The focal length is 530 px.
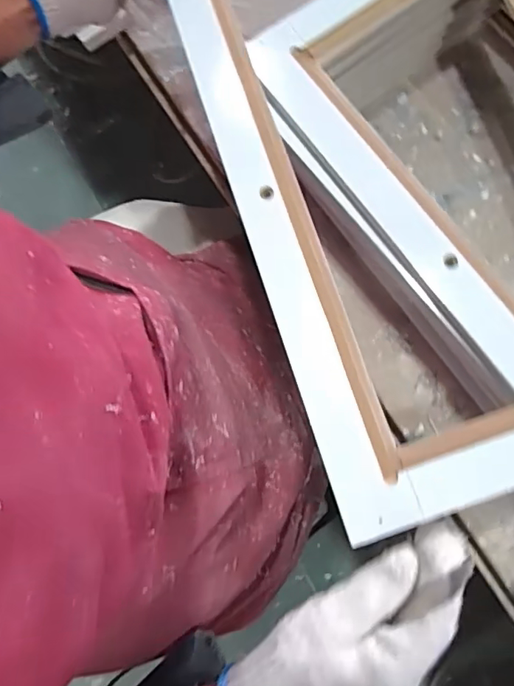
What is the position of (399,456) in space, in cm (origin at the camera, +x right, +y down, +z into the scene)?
(8.2, 6.3, 28.4)

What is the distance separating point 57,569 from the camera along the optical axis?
0.183m

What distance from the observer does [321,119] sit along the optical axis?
355mm

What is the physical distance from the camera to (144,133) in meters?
1.417

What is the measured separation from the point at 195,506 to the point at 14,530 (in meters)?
0.182

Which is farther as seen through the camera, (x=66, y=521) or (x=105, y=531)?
(x=105, y=531)

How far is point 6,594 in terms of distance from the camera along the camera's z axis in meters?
0.165

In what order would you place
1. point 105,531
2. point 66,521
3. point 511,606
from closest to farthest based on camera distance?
point 66,521 → point 105,531 → point 511,606

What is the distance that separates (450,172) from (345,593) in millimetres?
329

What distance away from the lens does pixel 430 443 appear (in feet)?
0.925

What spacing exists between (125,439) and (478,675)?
1076mm

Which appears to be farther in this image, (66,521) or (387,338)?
(387,338)

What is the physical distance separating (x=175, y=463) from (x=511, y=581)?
0.779ft

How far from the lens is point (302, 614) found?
0.278m

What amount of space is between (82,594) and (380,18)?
1.310 feet

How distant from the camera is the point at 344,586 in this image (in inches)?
10.88

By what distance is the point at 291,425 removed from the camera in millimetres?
462

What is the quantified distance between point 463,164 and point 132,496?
0.357 metres

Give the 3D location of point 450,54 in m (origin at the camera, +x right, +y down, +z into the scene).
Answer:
(0.174, -0.252, 0.445)

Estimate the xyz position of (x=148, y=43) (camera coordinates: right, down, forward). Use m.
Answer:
(-0.092, -0.277, 0.517)

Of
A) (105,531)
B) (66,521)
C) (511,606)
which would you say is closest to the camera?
(66,521)

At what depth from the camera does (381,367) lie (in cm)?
39.1
